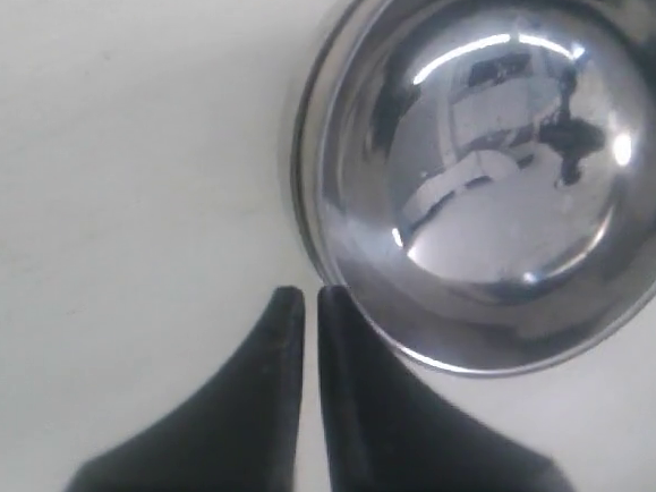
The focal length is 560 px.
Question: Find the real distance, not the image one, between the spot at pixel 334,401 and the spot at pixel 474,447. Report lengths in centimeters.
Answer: 2.1

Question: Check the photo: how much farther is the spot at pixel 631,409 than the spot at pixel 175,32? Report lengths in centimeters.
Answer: 12.5

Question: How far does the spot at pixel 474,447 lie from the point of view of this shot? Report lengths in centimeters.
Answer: 6.5

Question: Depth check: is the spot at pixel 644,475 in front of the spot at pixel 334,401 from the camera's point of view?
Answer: No.

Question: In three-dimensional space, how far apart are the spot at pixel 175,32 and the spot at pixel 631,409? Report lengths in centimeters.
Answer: 30.4

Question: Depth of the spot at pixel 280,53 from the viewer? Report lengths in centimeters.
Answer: 20.9

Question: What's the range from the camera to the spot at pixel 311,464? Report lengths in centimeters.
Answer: 26.7

